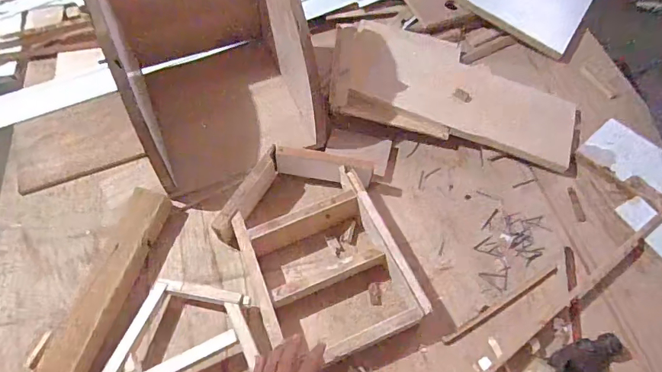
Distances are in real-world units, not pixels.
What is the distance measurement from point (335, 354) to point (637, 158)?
622mm

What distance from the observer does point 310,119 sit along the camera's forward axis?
775 millimetres

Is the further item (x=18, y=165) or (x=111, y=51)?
(x=18, y=165)

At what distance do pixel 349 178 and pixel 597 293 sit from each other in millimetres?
421

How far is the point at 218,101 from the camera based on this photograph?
0.863m

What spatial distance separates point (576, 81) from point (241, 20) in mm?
699

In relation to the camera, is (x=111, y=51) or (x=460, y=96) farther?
(x=460, y=96)

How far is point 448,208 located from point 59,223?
2.198ft

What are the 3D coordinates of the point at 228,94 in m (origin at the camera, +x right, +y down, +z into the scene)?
(-0.200, -0.178, 0.874)

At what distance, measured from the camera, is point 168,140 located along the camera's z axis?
80.2 cm

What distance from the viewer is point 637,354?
645mm

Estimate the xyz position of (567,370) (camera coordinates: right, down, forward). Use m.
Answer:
(0.327, 0.255, 0.618)

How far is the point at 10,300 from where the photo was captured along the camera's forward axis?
70.1cm

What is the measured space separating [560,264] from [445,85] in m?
0.377

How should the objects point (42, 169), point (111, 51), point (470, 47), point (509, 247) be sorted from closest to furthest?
point (111, 51), point (509, 247), point (42, 169), point (470, 47)

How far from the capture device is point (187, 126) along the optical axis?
825 mm

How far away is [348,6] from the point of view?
1.009 m

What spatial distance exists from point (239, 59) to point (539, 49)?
638mm

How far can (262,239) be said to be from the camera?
682mm

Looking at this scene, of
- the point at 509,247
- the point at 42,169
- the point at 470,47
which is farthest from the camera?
the point at 470,47

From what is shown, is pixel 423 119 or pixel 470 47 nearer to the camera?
pixel 423 119

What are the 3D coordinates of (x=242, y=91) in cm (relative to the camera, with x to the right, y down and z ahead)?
(-17.4, -18.6, 88.3)

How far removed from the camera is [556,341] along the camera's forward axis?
63.7 cm
